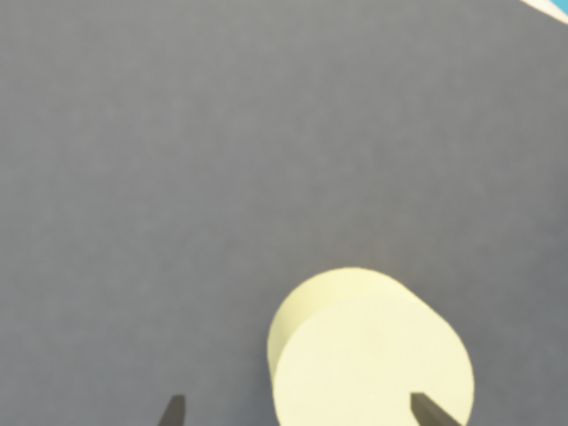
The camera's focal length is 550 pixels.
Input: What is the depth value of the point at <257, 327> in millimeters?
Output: Approx. 205mm
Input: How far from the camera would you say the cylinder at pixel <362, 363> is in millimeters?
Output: Approx. 173mm
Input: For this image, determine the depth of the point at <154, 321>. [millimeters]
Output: Approx. 202mm
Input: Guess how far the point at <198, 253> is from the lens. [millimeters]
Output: Approx. 200mm
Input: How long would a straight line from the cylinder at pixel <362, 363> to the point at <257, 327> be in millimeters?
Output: Approx. 47mm
